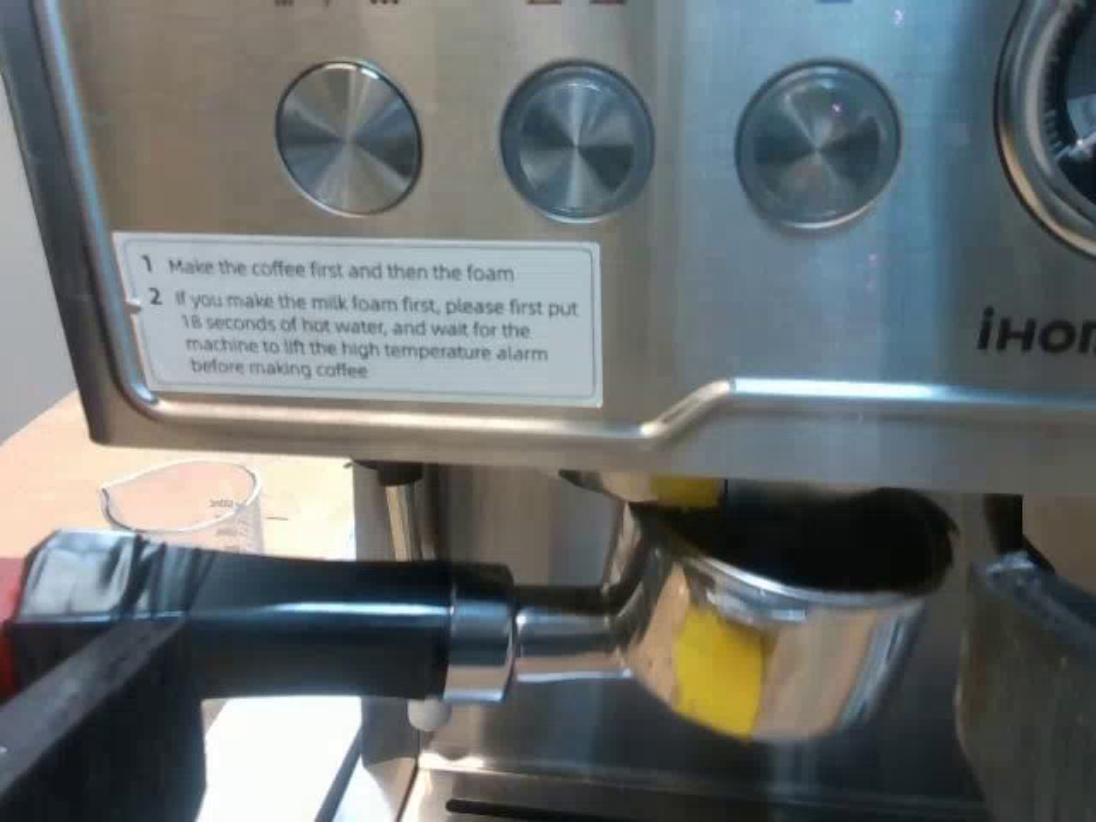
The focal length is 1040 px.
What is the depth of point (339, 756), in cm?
34.4
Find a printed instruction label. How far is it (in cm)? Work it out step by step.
Position in the image: (435, 321)
Endpoints: (134, 314), (599, 325)
Span in pixels = √((599 - 134)² + (325 - 314)²) = 465 px
True span ≈ 7.0 cm
Depth = focal length × true span / span in pixels = 1040 × 7.0 / 465 = 15.7 cm
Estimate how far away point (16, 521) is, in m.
0.576
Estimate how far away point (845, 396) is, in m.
0.149
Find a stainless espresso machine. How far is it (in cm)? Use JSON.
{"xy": [679, 309], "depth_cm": 14.7}
